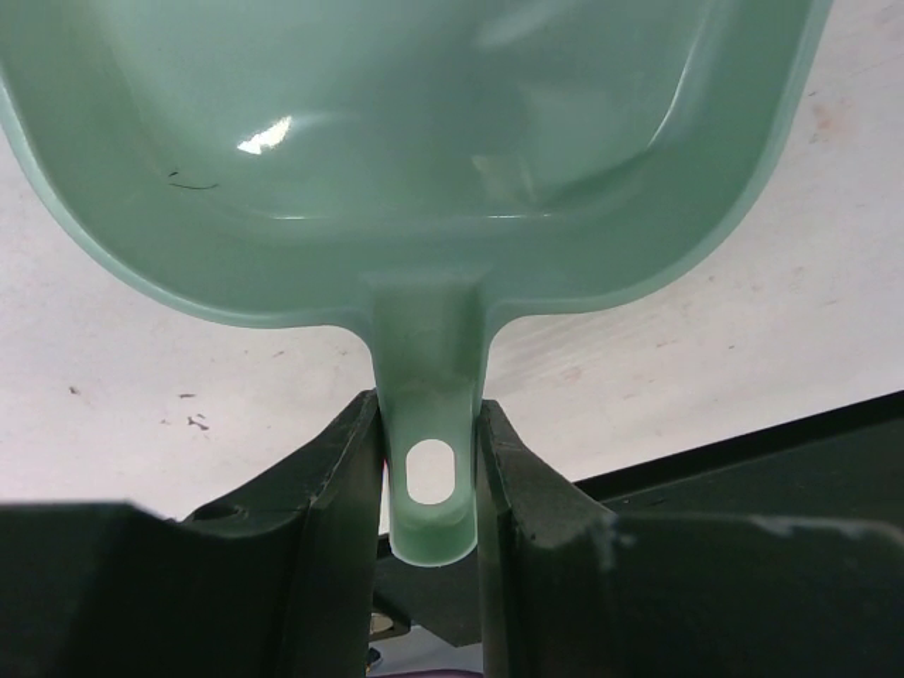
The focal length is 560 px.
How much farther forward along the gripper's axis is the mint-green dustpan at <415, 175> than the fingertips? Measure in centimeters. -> around 3.6 cm
